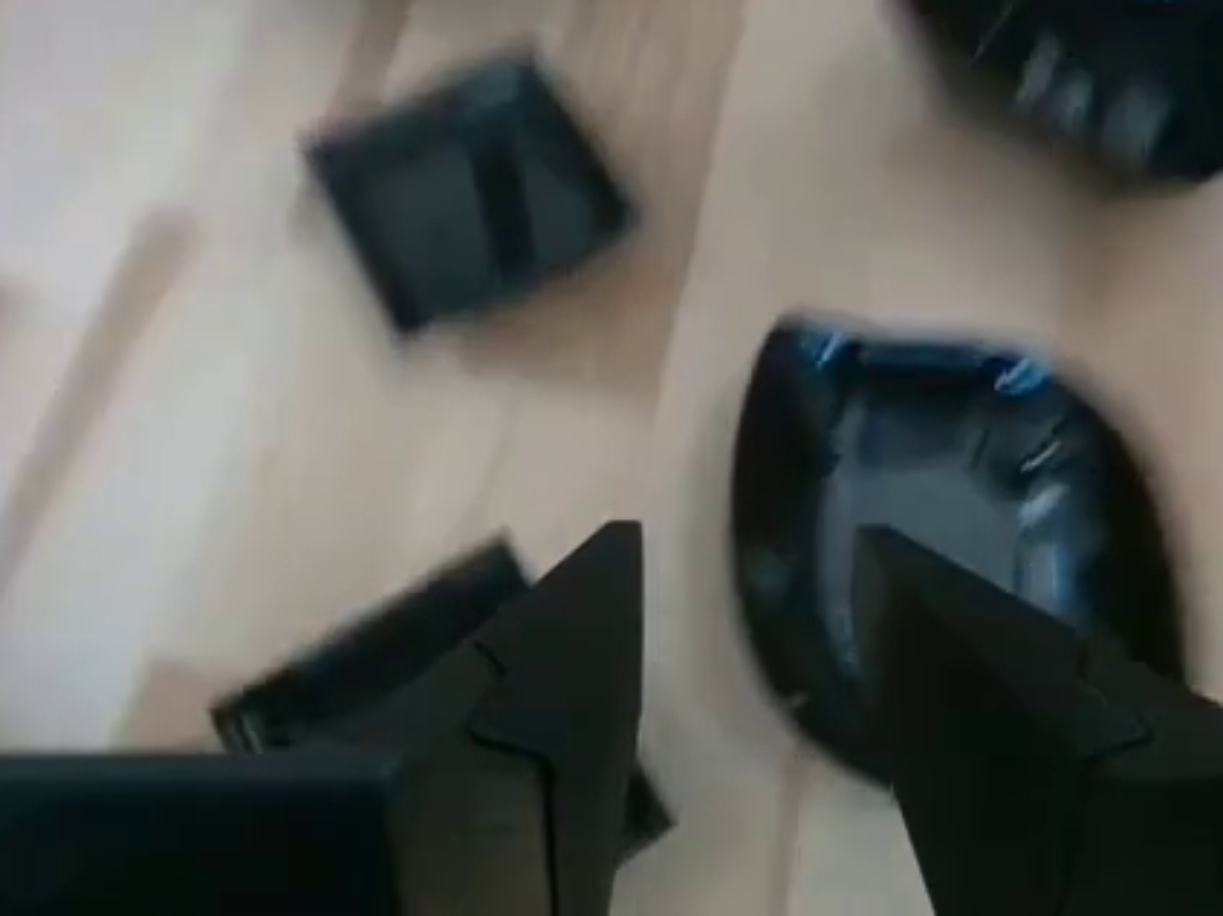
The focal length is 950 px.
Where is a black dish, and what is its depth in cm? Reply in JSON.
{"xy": [894, 429], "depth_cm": 18.8}
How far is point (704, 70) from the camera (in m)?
0.249
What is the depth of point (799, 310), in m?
0.220
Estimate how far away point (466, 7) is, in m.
0.257
